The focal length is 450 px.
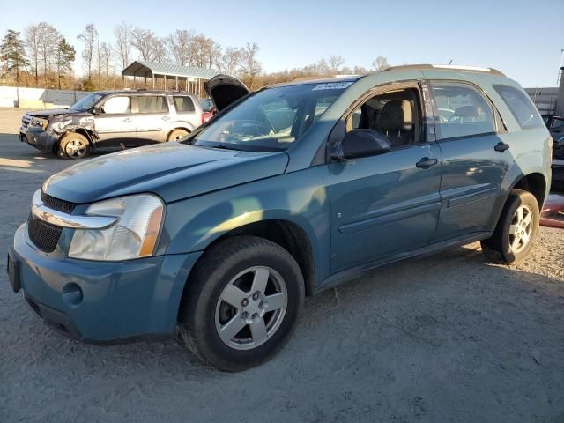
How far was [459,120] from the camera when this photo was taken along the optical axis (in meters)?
3.79

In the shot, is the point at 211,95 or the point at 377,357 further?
the point at 211,95

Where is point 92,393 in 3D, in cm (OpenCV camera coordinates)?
(-103, 99, 245)

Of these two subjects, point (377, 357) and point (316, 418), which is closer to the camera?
point (316, 418)

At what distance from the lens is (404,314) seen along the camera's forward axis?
3.39 m

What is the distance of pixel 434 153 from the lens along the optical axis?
11.5 ft

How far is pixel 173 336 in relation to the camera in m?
2.60

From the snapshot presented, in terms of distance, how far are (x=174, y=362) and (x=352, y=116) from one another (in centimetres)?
207

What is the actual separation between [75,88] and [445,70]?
63946 millimetres

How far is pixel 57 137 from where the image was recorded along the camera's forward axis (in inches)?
435

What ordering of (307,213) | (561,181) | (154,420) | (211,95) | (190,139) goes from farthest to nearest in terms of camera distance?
1. (561,181)
2. (211,95)
3. (190,139)
4. (307,213)
5. (154,420)

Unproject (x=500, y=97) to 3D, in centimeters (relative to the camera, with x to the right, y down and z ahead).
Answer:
(200, -104, 412)

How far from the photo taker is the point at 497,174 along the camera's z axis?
3.92 m

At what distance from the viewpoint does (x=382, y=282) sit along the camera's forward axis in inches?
157

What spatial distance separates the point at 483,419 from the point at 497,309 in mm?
1396

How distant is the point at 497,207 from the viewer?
404cm

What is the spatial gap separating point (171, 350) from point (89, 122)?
982 centimetres

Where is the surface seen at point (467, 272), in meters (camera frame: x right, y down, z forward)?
(1.73, 0.57, 4.21)

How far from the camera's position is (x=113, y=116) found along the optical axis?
11477 mm

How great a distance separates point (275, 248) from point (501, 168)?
94.7 inches

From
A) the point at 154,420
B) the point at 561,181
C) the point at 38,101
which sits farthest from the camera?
the point at 38,101

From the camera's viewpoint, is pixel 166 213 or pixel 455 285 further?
pixel 455 285

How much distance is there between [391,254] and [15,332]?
2.70 m
